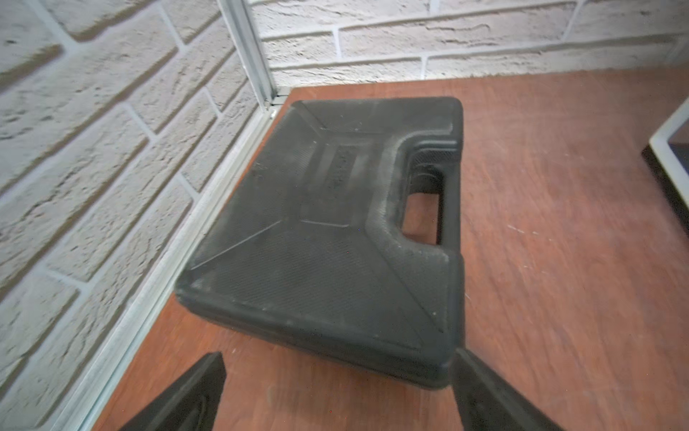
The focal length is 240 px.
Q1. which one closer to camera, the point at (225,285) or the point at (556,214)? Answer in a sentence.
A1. The point at (225,285) is the nearer one.

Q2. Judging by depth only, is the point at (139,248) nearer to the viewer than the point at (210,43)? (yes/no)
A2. yes

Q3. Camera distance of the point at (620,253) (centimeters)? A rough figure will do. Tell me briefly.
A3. Roughly 20 centimetres from the viewpoint.

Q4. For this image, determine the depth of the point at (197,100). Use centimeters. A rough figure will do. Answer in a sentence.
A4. It's 34 centimetres away.

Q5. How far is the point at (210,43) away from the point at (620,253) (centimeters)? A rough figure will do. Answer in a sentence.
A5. It's about 51 centimetres.

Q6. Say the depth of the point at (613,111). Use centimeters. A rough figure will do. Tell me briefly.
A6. 29 centimetres from the camera.

